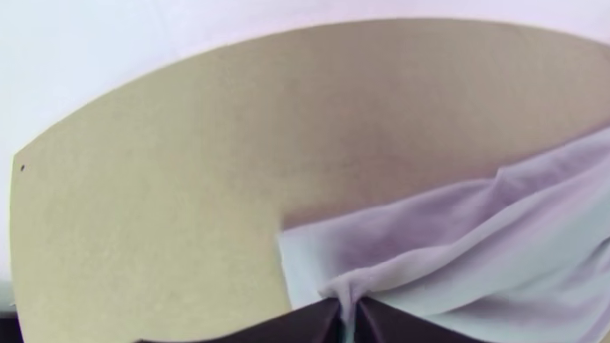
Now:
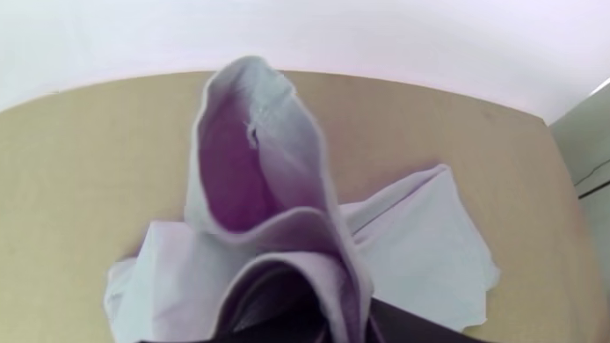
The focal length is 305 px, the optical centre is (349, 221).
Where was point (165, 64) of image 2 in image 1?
[331, 11]
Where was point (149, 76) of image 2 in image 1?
[315, 25]
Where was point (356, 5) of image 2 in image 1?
out of view
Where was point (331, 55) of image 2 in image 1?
[497, 2]
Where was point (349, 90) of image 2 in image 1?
[520, 37]
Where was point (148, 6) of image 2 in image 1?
out of view
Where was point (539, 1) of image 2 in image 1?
out of view
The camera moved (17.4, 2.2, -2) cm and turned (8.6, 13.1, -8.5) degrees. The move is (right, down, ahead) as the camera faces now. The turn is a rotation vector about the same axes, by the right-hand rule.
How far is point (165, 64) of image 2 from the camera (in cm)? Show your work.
Match in image 1: (331, 11)
Lens distortion: too large to triangulate
Depth ≈ 27.9 cm
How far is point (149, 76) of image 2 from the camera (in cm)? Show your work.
Match in image 1: (315, 25)
Lens distortion: too large to triangulate
Depth ≈ 27.3 cm
